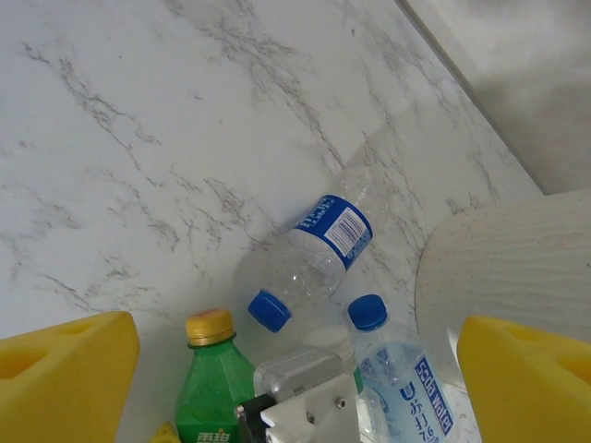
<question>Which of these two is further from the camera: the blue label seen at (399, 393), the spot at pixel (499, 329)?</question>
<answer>The blue label seen at (399, 393)</answer>
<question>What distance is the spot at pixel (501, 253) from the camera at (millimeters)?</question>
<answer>333 millimeters</answer>
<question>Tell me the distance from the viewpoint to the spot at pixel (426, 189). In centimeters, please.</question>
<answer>43.4 centimeters</answer>
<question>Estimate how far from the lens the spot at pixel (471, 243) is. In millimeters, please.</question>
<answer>370 millimeters</answer>
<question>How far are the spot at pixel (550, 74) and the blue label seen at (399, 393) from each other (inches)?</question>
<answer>17.9 inches</answer>
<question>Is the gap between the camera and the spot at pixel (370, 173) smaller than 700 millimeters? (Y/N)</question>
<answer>Y</answer>
